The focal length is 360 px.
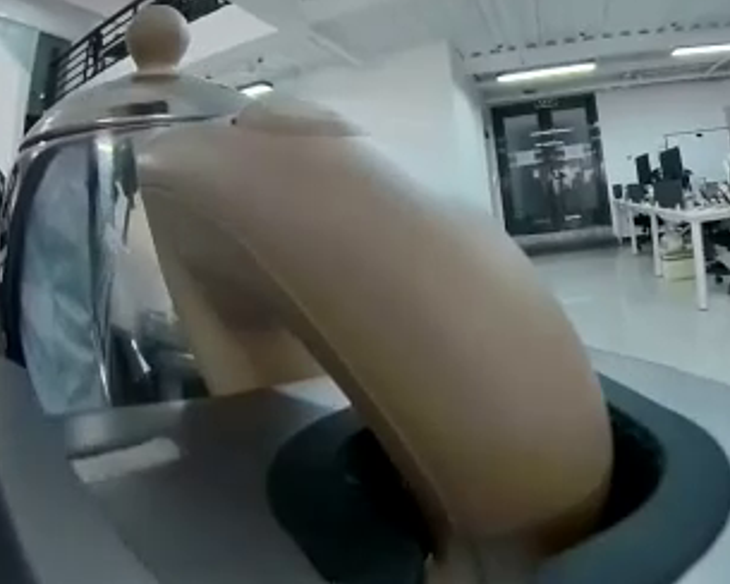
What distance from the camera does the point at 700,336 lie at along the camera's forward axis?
1691 mm

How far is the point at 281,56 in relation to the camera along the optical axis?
3.672m

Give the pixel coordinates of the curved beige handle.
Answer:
[381, 283]

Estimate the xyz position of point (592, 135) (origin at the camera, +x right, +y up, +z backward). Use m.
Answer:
(2.690, 1.835, -3.530)

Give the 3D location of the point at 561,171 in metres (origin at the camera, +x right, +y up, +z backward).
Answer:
(2.357, 1.423, -3.859)

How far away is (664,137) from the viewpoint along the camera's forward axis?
3.063 m

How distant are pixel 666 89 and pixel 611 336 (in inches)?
134.19

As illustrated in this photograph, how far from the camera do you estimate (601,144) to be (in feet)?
11.424

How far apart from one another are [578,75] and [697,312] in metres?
3.207

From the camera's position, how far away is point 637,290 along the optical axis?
8.677 feet

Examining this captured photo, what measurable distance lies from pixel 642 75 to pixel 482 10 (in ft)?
7.821

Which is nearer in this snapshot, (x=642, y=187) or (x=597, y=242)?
(x=642, y=187)

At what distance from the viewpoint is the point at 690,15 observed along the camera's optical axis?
196.1cm

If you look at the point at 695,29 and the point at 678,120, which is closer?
the point at 695,29

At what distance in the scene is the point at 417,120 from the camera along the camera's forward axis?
3.496m

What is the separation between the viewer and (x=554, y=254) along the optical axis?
418.7cm

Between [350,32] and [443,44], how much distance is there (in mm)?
977
